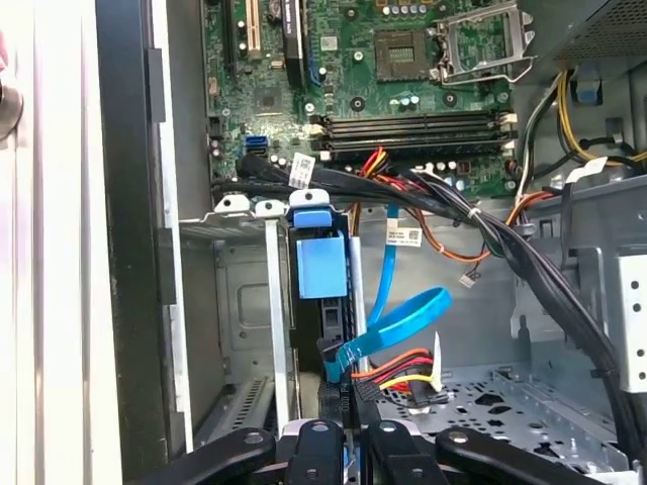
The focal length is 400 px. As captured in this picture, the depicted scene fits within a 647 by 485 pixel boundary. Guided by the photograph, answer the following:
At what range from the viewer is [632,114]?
33.3 centimetres

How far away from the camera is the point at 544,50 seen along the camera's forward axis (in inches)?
11.19

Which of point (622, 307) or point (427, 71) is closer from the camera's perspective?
point (622, 307)

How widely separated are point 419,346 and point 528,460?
0.238m

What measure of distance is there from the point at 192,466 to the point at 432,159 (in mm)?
275

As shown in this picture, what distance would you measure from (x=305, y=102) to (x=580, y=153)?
0.211m

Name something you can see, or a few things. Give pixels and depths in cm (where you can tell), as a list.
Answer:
- silver perforated cage (276,323): 18.0 cm
- bright blue carrier (321,265): 17.8 cm
- blue flat wire (404,321)

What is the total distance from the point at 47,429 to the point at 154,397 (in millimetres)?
256

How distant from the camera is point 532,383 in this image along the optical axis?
310 millimetres

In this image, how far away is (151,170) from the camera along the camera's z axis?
0.161m

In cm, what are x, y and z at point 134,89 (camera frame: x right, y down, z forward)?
(-7.5, -6.3, 16.0)

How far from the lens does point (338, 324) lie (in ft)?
0.600

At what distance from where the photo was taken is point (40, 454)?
33.3 cm

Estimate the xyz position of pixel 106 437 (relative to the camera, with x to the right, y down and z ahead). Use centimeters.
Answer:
(-18.0, 16.0, 33.4)

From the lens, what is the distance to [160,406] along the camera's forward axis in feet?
0.524

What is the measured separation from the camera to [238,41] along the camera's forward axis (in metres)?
0.317

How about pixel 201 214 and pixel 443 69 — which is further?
pixel 443 69

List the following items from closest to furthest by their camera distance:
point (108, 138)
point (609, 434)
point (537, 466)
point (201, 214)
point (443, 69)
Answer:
point (537, 466) → point (108, 138) → point (609, 434) → point (201, 214) → point (443, 69)
